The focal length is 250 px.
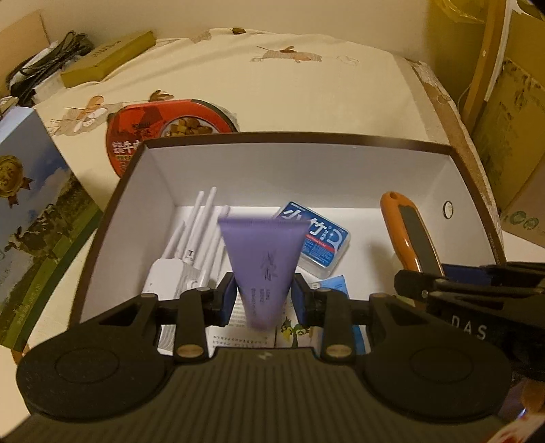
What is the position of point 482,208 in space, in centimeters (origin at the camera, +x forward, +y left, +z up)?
(17.2, -20.4, 0.8)

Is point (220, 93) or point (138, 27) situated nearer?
point (220, 93)

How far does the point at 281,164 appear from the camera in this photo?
0.26m

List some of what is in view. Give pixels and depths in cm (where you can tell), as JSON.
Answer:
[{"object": "patterned cream tablecloth", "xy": [289, 85], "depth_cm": 51.5}, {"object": "open brown-rimmed cardboard box", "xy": [300, 138], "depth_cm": 23.0}, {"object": "purple squeeze tube", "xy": [261, 258]}, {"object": "red instant noodle bowl", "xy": [164, 126], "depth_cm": 28.2}]

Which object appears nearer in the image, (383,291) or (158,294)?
(158,294)

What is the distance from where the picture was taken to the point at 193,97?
508mm

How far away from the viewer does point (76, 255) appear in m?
0.29

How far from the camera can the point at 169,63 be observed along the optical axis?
2.117 feet

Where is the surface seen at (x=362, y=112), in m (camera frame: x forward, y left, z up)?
(0.444, -0.191, 0.204)

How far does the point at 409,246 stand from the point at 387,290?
0.12 meters

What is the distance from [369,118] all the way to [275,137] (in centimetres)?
30.1

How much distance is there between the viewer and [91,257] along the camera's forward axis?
0.17 m

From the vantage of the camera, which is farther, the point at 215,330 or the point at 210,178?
the point at 210,178

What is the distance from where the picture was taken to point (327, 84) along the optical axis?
51.3cm

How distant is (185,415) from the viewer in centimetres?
3.8

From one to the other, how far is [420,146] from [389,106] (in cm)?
30.5

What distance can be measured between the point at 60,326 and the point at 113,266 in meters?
0.17

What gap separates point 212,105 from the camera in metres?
0.27
